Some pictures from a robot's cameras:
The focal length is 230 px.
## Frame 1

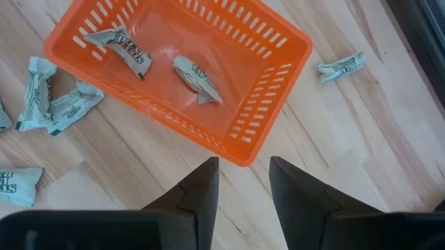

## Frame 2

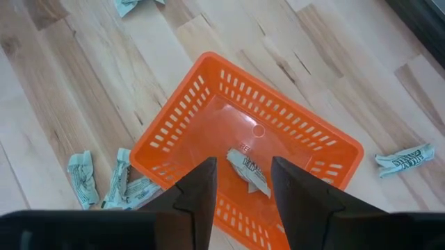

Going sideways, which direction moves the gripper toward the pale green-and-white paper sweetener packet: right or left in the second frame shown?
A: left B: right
B

